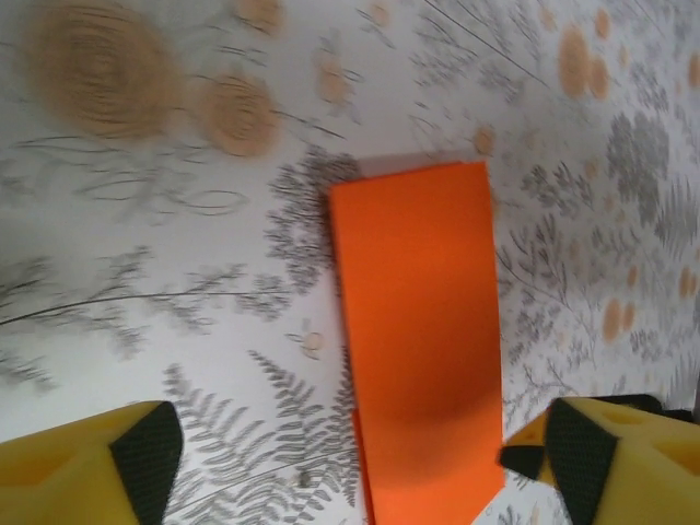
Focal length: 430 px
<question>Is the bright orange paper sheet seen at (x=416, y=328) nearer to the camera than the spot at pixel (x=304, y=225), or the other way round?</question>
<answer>spot at pixel (x=304, y=225)</answer>
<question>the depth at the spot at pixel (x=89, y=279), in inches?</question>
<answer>4.8</answer>
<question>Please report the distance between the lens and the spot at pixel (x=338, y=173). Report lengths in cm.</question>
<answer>17.5</answer>
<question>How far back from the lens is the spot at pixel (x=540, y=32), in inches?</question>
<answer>10.3</answer>
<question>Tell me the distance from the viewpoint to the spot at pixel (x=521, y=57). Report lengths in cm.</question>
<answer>25.0</answer>
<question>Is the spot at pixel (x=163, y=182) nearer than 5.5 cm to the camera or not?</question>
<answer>nope</answer>
